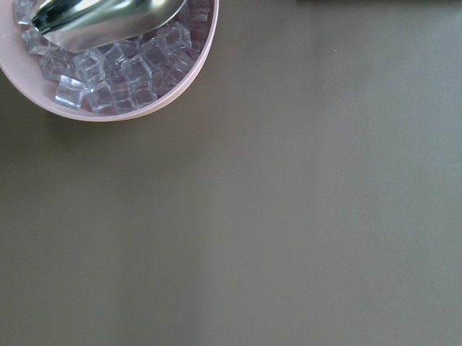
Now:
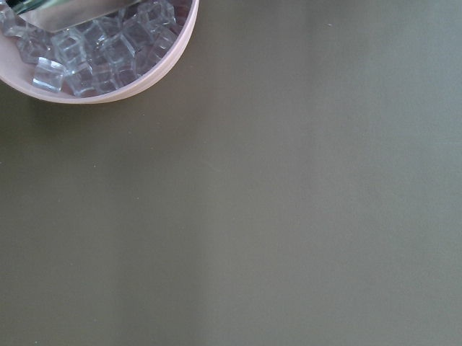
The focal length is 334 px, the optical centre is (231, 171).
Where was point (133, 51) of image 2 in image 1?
[150, 72]
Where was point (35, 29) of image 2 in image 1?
[57, 48]
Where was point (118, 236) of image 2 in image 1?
[127, 247]
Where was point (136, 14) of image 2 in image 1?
[154, 37]
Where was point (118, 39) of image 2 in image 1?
[137, 61]
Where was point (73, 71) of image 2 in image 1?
[93, 89]
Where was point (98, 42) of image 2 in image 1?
[117, 62]
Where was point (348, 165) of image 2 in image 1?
[350, 184]
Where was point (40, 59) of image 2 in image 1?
[61, 77]
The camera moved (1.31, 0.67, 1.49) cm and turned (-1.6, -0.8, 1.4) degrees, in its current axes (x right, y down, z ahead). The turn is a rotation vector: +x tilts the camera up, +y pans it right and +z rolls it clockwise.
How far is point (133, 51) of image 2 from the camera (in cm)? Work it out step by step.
Match in image 1: (150, 72)
Lens distortion: small
Corrected for the turn = (150, 72) rotated by (1.6, 0.8, -1.4) degrees = (152, 64)
Parallax in x = 152 - 133 = 19 px
Pixels from centre = 152 - 231 = -79 px
Depth = (focal length * move right - pixels from centre * move ahead) / parallax = (334 * 1.31 - (-79) * 1.49) / 19 = (437.54 - (-117.71)) / 19 = 555.25 / 19 = 29.2 cm
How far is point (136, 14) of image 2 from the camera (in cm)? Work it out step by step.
Match in image 1: (154, 37)
Lens distortion: small
Corrected for the turn = (154, 37) rotated by (1.6, 0.8, -1.4) degrees = (155, 28)
Parallax in x = 155 - 136 = 19 px
Pixels from centre = 155 - 231 = -76 px
Depth = (focal length * move right - pixels from centre * move ahead) / parallax = (334 * 1.31 - (-76) * 1.49) / 19 = (437.54 - (-113.24)) / 19 = 550.78 / 19 = 29.0 cm
